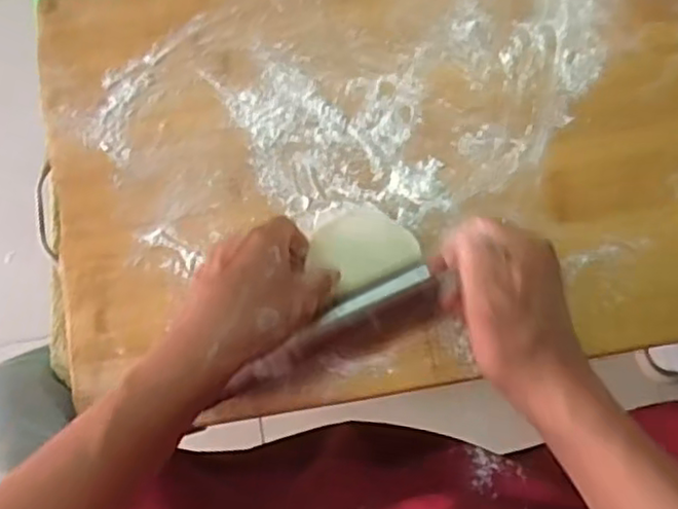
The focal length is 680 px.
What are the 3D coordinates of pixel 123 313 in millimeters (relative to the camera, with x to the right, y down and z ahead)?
(-169, 46, 552)

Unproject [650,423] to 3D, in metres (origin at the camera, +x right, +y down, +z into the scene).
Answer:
(0.264, 0.142, 0.562)

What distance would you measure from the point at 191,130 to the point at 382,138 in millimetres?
156

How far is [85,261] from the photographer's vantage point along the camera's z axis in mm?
565

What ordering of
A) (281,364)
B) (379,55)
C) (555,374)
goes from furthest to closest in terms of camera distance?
(379,55) → (281,364) → (555,374)

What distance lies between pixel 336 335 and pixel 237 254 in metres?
0.098

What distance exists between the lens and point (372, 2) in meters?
0.562

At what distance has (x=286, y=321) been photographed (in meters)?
0.429

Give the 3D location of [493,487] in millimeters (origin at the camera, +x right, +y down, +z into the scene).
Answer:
(130, 195, 565)

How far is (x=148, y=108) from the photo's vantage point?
22.53 inches

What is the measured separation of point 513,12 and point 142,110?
316 mm

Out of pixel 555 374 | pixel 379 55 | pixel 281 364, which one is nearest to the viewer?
pixel 555 374

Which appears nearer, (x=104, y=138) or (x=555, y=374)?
(x=555, y=374)

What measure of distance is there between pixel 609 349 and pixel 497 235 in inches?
6.95

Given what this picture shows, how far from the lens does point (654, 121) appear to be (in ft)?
1.749

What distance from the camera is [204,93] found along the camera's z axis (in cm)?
57.0

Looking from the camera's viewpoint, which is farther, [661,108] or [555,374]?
[661,108]

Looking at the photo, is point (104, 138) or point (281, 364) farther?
point (104, 138)

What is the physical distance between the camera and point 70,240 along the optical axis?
0.571m

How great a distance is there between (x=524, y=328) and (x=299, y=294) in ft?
0.479

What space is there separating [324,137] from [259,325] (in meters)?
0.203

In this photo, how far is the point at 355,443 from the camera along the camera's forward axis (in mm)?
633

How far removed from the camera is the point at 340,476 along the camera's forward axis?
0.609 m
